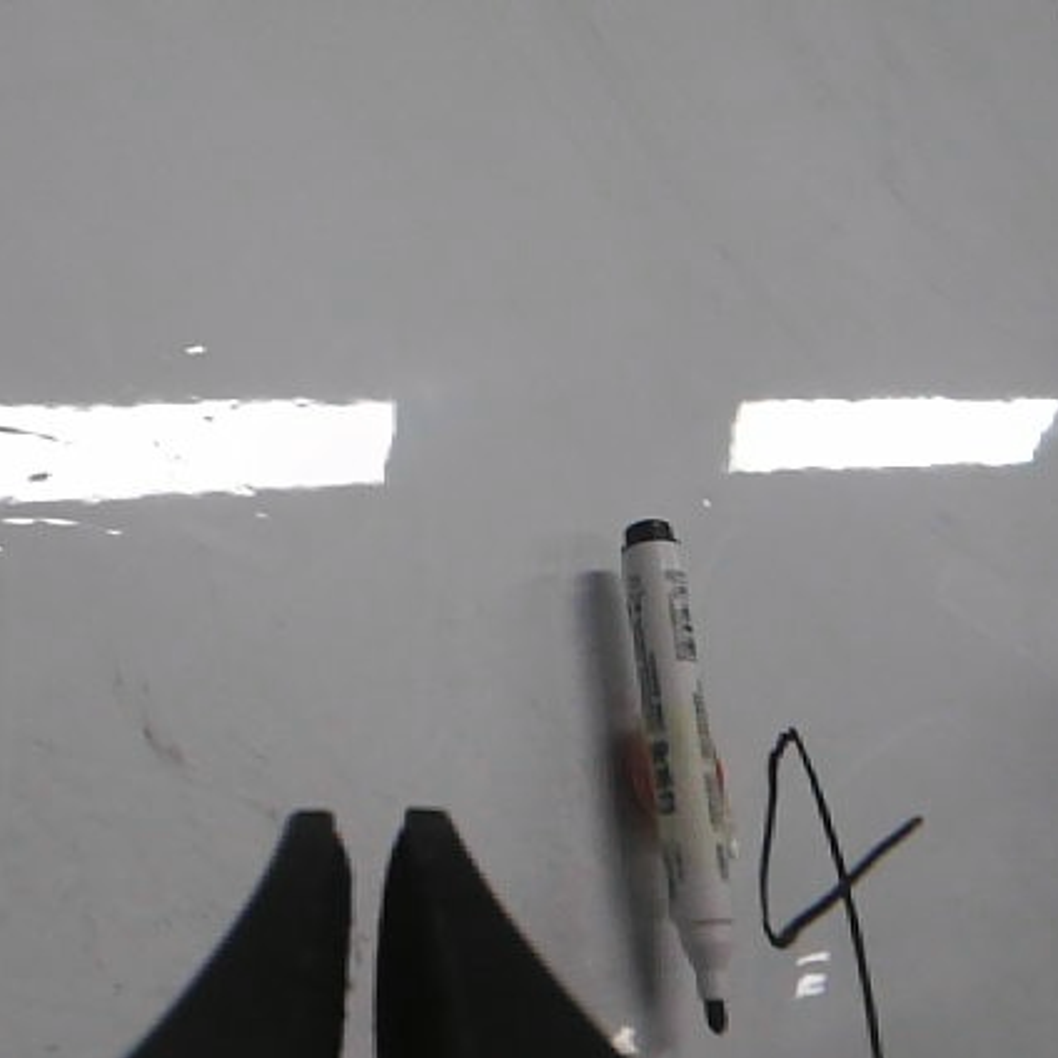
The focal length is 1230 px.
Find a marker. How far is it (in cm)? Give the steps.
Location: (684, 767)
Endpoints: (648, 520), (725, 1028)
Span in pixels = √((725 − 648)² + (1028 − 520)²) = 514 px
Actual span ≈ 12.8 cm
Depth = focal length × actual span ÷ span in pixels = 1230 × 12.8 ÷ 514 = 30.6 cm
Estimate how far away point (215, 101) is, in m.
0.323
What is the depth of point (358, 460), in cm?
31.0
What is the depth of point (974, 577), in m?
0.408
